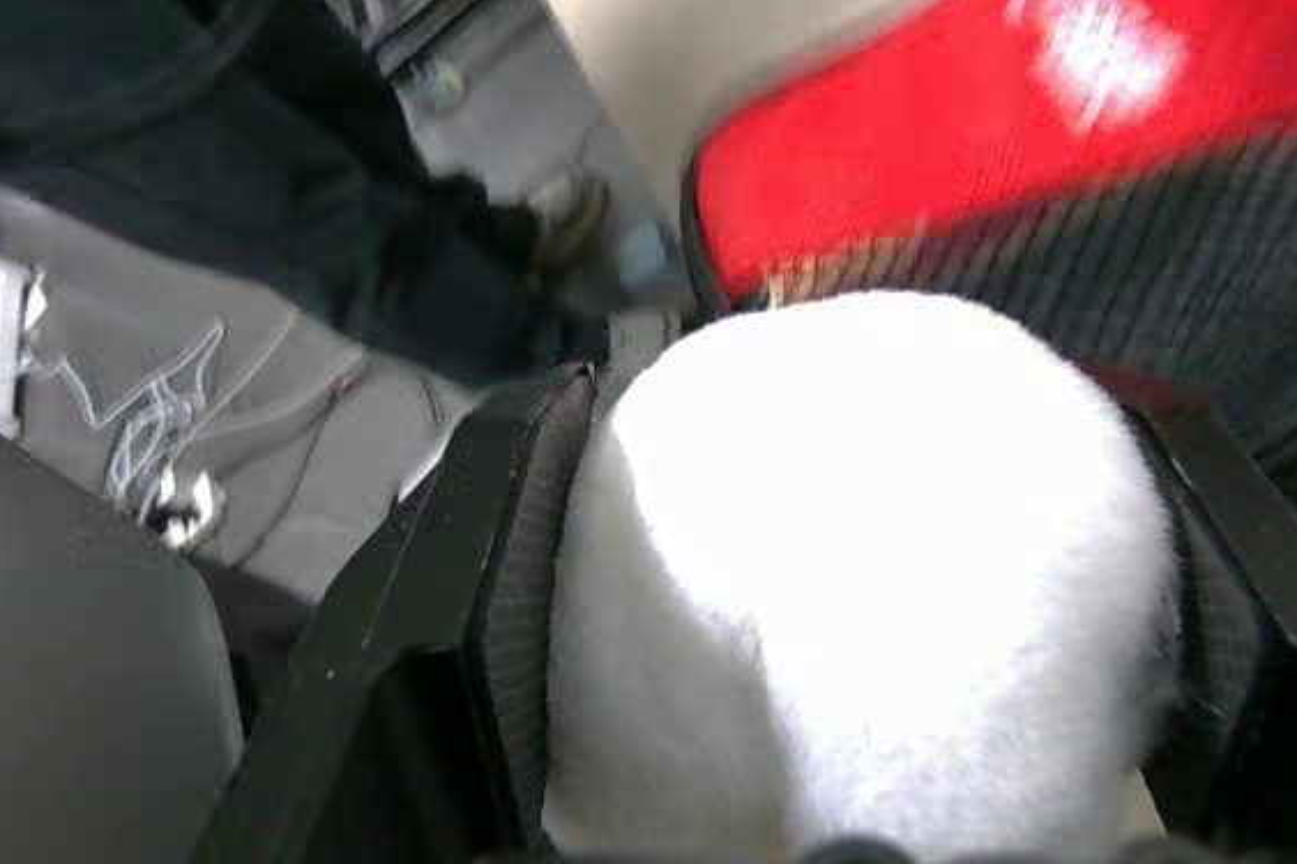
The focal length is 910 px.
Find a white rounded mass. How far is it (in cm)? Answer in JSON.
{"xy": [869, 565], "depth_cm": 6.9}
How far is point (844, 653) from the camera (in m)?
0.07
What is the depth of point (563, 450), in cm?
8.5
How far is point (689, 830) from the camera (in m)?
0.07
